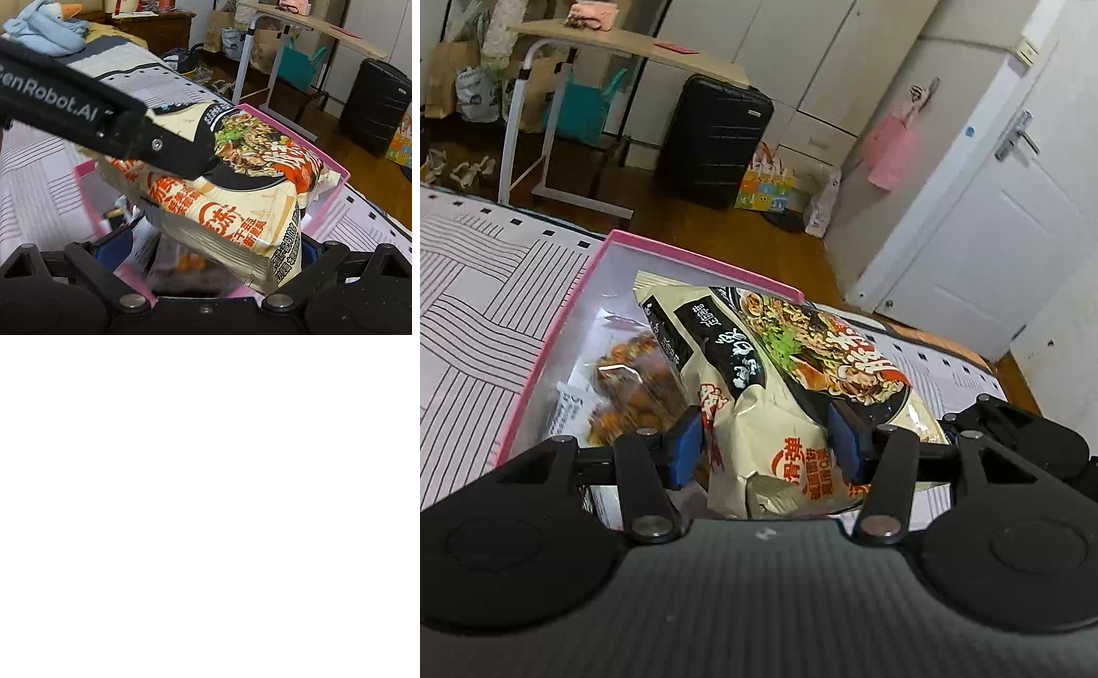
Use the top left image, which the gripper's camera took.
Taking depth into account, the blue plush toy at x=48, y=27 and the spot at x=230, y=76 are 1261 mm apart.
The direct distance between the spot at x=380, y=62 and the spot at x=310, y=136 works out to 674 mm.
From the viewpoint of this photo, the spot at x=356, y=4 is 1078 mm away.
Measured from the camera, the blue plush toy at x=48, y=27 is 705 mm away.
